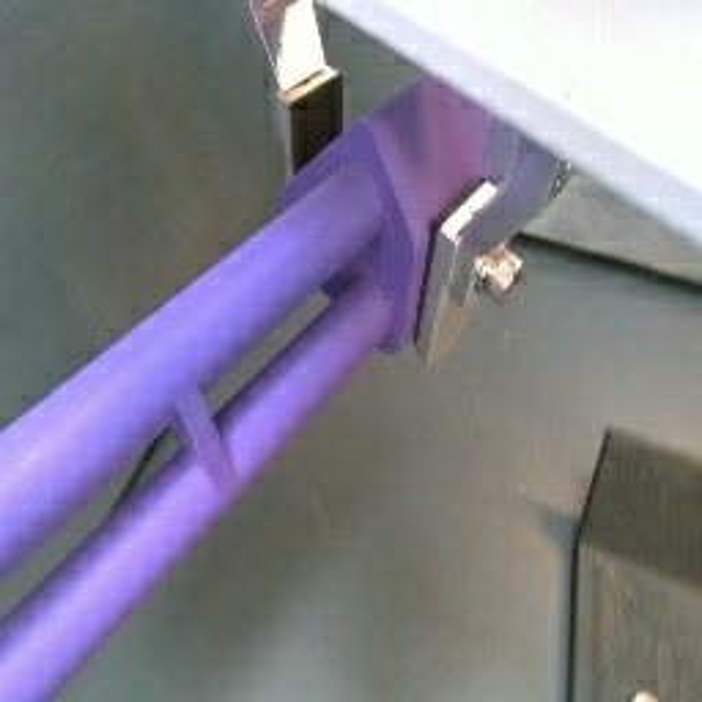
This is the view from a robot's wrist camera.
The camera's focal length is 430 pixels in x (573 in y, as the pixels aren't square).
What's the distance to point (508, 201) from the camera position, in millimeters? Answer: 107 mm
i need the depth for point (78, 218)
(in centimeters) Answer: 21.0 cm
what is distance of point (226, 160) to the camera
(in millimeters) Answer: 276 mm
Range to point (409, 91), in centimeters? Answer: 12.3 cm
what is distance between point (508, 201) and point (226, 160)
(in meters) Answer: 0.215 m
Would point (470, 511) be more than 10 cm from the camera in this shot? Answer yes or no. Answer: Yes
